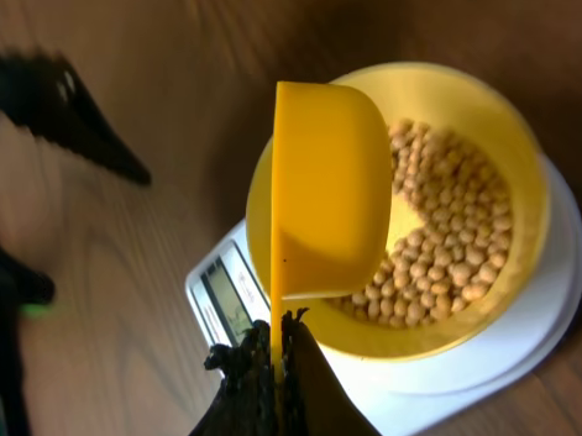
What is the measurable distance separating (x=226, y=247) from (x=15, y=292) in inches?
5.01

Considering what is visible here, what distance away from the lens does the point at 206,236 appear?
0.313m

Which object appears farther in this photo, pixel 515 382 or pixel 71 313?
pixel 71 313

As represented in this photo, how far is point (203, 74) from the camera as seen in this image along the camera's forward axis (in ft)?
1.143

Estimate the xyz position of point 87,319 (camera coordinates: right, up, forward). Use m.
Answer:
(-0.195, -0.097, 0.370)

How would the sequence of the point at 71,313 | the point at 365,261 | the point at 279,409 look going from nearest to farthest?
the point at 279,409 < the point at 365,261 < the point at 71,313

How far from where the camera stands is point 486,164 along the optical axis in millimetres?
174

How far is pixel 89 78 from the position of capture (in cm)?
44.2

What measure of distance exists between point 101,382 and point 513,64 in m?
0.387

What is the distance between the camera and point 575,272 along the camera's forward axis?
0.171m

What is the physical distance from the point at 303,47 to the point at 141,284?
0.235 meters

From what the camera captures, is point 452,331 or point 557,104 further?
point 557,104

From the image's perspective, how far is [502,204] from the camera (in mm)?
171

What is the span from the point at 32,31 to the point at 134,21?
23.8cm

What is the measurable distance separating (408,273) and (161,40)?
339mm

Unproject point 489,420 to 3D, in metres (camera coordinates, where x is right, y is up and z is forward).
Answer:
(0.097, -0.099, 0.202)

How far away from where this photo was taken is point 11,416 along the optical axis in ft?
1.255

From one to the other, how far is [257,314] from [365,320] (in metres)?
0.084

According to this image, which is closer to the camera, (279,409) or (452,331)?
(279,409)

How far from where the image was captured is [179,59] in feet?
1.210

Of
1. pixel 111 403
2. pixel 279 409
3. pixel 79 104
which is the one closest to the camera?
pixel 279 409

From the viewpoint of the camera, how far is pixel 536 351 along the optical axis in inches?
6.83

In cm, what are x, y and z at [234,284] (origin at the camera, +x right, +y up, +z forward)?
(-3.8, -4.4, 26.5)
